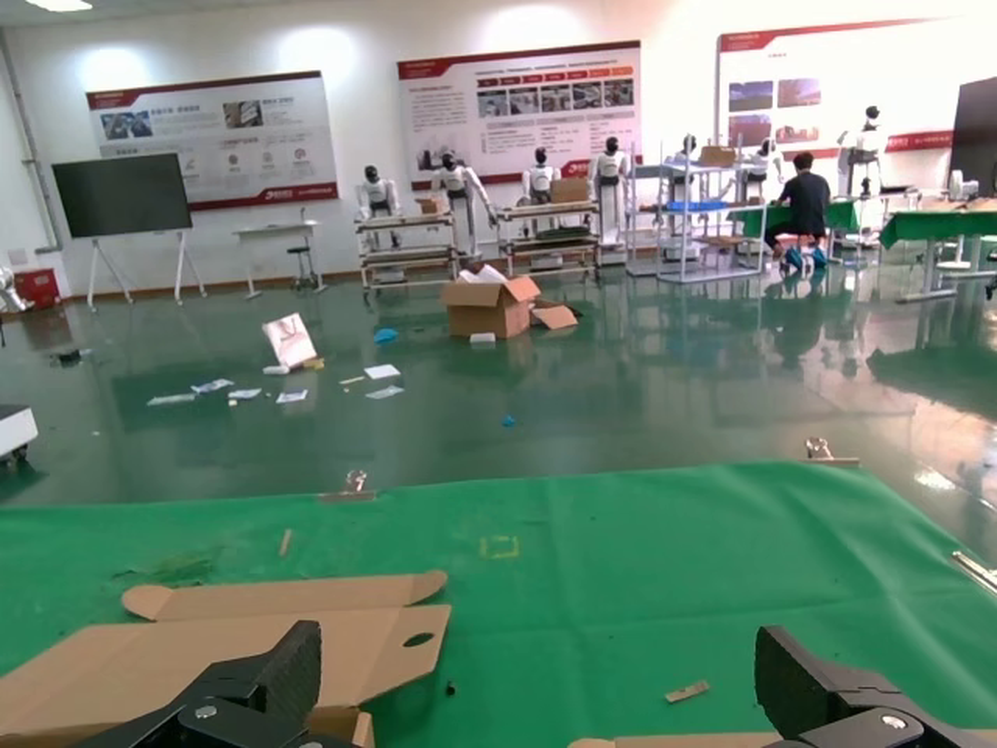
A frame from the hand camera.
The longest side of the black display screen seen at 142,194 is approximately 119.3 centimeters.
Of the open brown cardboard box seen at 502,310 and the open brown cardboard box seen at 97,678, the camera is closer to the open brown cardboard box seen at 97,678.
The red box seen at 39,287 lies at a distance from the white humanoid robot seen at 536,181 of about 511.2 centimeters.
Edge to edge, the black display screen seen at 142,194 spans 70.9 centimeters.
